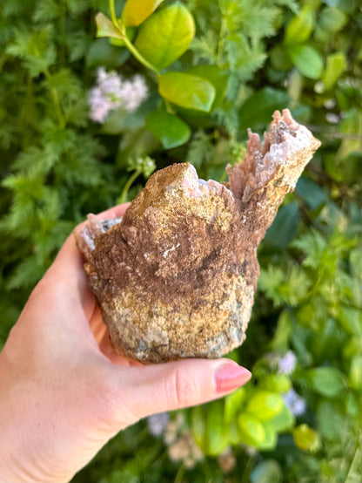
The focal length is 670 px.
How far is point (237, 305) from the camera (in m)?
0.355
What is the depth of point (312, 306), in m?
0.478
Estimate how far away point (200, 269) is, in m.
0.338
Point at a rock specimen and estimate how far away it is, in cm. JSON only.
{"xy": [192, 251], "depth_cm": 32.8}
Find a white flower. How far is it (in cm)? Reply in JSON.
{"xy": [115, 94], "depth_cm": 41.7}
